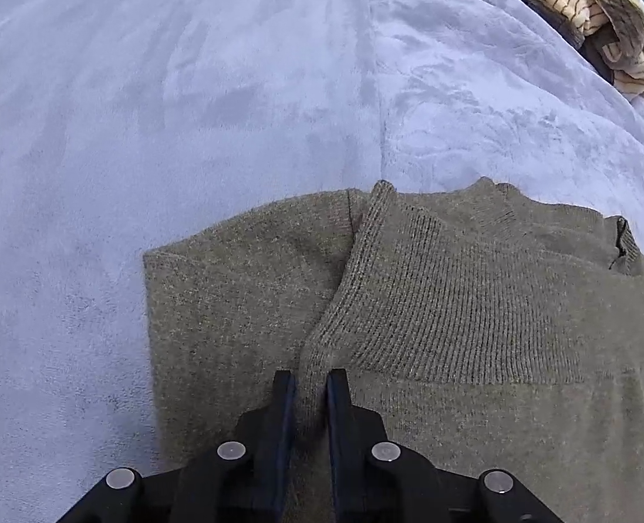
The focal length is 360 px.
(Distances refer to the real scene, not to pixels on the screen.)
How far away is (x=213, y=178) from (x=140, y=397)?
108 millimetres

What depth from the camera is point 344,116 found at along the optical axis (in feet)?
0.70

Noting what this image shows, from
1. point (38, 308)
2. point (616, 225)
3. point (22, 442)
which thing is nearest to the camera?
point (22, 442)

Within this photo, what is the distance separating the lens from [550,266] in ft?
0.63

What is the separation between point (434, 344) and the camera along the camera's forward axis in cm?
15.8

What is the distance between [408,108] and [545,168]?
0.375 feet

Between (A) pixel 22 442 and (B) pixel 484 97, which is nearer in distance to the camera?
(A) pixel 22 442

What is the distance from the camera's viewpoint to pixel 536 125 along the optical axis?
0.24 m

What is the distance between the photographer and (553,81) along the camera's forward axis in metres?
0.29

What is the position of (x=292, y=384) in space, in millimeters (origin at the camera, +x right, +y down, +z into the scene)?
(-10, 42, 121)

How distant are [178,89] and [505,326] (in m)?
0.23

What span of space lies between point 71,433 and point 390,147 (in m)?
0.22

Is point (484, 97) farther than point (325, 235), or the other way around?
point (484, 97)

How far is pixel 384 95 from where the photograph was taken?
0.743 ft

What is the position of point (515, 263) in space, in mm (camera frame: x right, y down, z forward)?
(110, -1, 186)

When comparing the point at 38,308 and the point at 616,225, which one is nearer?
the point at 38,308

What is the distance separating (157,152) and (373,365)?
149 millimetres

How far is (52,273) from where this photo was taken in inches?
5.22

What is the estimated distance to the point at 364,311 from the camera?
0.16 meters

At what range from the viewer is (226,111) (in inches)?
7.49

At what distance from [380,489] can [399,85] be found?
0.24m

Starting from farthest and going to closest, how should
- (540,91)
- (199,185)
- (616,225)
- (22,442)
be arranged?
(540,91) > (616,225) > (199,185) > (22,442)

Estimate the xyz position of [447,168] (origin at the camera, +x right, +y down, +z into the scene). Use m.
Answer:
(0.078, -0.058, 0.211)
